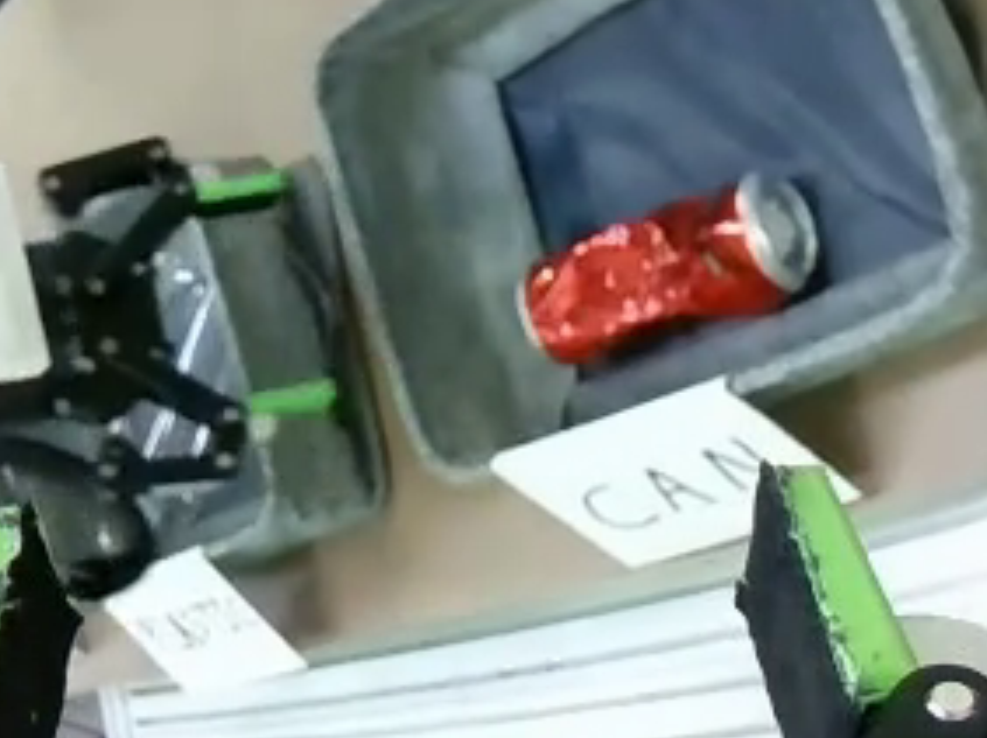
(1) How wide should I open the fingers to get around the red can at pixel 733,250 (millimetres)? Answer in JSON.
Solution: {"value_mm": 47}
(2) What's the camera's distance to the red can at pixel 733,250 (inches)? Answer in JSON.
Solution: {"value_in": 19.4}
